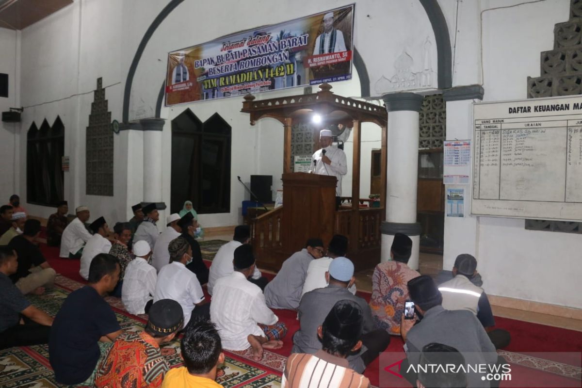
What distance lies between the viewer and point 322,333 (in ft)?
5.82

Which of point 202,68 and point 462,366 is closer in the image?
point 462,366

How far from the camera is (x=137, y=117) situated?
8.16 m

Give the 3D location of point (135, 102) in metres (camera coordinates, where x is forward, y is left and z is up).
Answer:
(8.17, 2.70, 1.59)

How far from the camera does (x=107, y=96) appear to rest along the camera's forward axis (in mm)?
8914

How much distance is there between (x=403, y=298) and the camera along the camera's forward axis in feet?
10.9

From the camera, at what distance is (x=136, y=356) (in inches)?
76.3

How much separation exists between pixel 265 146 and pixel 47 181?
5509 mm

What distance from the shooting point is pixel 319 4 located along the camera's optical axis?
548cm

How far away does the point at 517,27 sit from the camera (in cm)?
423

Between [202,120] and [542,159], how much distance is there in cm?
701

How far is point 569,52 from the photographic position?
3.97 metres

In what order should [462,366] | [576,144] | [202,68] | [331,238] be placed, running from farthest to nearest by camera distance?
[202,68] → [331,238] → [576,144] → [462,366]

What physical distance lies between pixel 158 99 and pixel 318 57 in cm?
343

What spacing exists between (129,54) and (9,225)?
3.58 m

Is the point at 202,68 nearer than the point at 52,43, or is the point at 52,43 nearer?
the point at 202,68

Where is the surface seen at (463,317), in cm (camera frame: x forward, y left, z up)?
(197, -72, -52)

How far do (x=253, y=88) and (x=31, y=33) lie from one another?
8413 millimetres

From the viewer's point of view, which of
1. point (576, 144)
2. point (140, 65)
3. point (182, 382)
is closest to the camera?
point (182, 382)

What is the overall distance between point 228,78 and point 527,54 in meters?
3.70

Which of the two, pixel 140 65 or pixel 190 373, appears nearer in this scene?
pixel 190 373

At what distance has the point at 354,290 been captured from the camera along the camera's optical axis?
13.4ft

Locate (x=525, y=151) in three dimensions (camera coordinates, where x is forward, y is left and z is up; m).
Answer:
(4.16, -2.07, 0.37)
